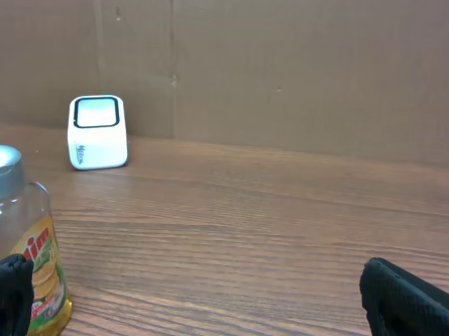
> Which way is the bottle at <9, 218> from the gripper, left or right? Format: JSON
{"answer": "left"}
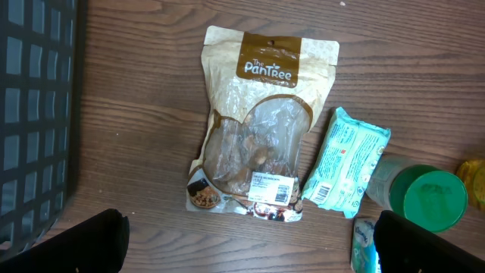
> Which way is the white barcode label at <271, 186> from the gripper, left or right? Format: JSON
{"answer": "right"}
